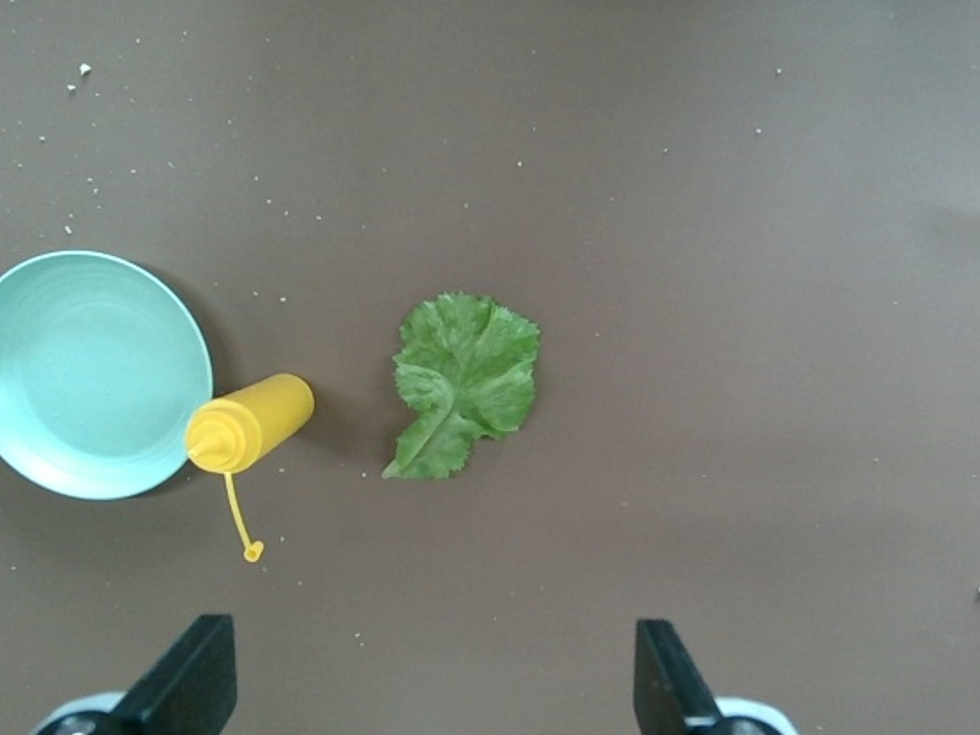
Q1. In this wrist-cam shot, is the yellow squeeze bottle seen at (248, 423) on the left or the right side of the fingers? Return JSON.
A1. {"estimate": "left"}

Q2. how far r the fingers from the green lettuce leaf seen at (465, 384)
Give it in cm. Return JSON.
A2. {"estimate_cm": 39.0}

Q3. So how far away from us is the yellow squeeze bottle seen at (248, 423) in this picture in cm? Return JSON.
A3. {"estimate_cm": 42.2}

